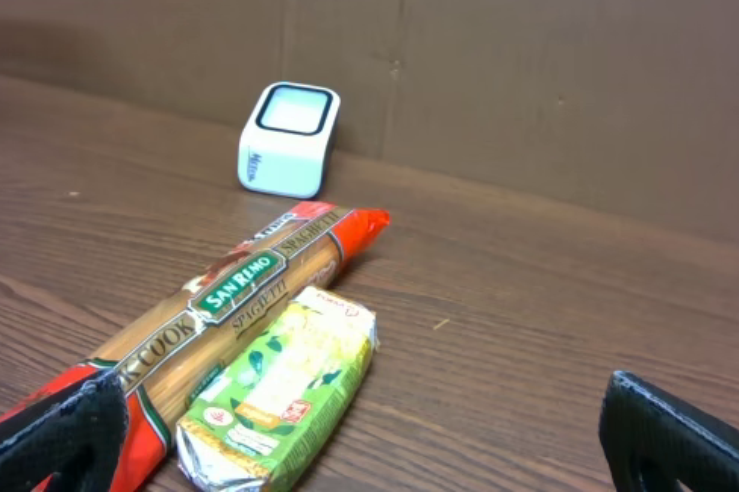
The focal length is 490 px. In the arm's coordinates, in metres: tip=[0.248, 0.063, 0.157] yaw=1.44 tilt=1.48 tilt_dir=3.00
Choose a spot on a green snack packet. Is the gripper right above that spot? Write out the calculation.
Green snack packet: at (255, 426)
Where the gripper would land: below the image
Gap right in the image ≈ -0.037 m
Gap up in the image ≈ 0.094 m
Image right, in the arm's axes = (cos(yaw), sin(yaw)) = (cos(1.44), sin(1.44)) = (0.130, 0.991)
Image up, in the arm's axes = (-sin(yaw), cos(yaw)) = (-0.991, 0.130)
Move = gap right × image right + gap up × image up = -0.037 × (0.130, 0.991) + 0.094 × (-0.991, 0.130) = (-0.098, -0.024) m
Target = tip + move = (0.248, 0.063) + (-0.098, -0.024) = (0.150, 0.039) m
Distance to move = √((-0.098)² + (-0.024)²) = 0.101 m
Lined up (within 0.02 m)? 0.101 ≥ 0.02, so no
